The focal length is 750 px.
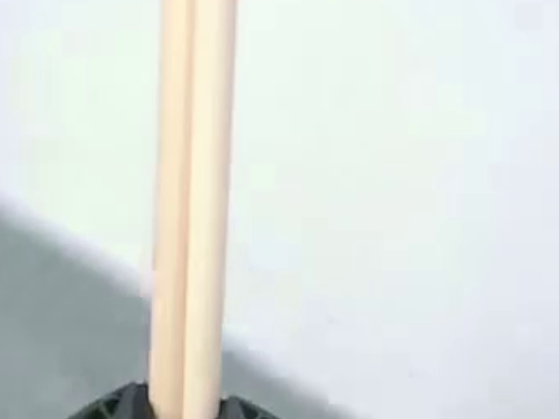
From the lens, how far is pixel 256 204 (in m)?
0.477

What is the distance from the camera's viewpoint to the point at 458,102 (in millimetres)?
389

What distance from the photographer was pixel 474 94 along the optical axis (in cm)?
38.4

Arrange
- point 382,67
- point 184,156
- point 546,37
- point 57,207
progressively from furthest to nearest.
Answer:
point 57,207, point 382,67, point 546,37, point 184,156

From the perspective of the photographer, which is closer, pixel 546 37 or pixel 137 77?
pixel 546 37

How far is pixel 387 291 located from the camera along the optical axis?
1.504 ft

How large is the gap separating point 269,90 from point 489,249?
0.497ft

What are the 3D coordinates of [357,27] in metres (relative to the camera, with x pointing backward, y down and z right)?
(-0.398, -0.093, 0.040)

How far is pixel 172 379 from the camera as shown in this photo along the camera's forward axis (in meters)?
0.123

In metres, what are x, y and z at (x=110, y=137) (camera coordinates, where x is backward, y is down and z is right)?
(-0.509, -0.048, -0.114)

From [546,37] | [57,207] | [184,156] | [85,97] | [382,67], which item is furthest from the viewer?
[57,207]

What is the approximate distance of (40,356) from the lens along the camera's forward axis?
0.459 m

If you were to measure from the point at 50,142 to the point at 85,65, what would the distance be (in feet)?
0.242

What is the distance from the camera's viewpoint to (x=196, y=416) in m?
0.123

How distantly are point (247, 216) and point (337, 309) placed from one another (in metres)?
0.083

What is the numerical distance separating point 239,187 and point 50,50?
0.158 meters

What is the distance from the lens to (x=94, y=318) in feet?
1.629

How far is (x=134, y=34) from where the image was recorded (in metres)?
0.466

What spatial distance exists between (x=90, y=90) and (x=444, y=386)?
0.298 metres

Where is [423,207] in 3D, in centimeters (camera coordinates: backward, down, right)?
(-42.3, -0.1, 7.9)

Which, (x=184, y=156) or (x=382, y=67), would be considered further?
(x=382, y=67)

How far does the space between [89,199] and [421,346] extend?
0.257 metres

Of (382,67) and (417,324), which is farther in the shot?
(417,324)
